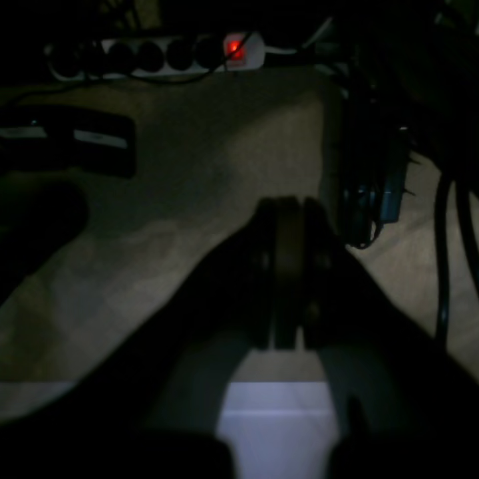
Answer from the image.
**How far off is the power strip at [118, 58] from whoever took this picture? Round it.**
About 20 inches.

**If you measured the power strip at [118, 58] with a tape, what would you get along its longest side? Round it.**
About 12 inches.

